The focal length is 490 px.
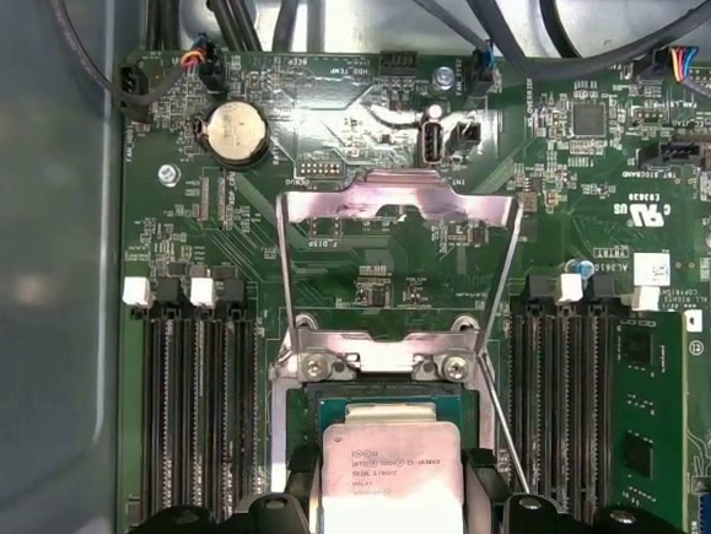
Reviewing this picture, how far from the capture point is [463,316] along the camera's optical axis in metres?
0.167

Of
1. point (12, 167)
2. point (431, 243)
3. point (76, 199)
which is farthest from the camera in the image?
point (431, 243)

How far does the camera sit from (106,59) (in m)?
0.162

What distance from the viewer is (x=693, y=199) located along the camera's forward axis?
0.556 feet

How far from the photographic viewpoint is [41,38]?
129 millimetres

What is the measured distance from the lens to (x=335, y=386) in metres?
0.159

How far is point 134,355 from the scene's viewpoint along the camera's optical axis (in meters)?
0.163

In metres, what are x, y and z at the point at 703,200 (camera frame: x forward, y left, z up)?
(0.169, -0.123, 0.024)

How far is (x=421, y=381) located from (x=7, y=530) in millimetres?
118

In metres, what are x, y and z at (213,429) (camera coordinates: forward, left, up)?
(0.163, 0.048, -0.055)

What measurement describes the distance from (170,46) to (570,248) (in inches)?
6.49

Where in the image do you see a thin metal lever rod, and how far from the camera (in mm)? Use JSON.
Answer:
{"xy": [504, 426], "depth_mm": 163}

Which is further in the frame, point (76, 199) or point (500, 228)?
point (500, 228)

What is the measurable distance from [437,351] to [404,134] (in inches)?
2.98

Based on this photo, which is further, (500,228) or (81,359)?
(500,228)

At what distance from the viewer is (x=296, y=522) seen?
0.326 feet

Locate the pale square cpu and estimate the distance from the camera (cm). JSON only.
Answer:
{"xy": [392, 501], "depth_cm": 14.9}

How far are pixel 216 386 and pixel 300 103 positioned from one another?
101 millimetres

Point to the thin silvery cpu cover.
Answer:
(399, 211)

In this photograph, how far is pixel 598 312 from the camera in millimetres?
155
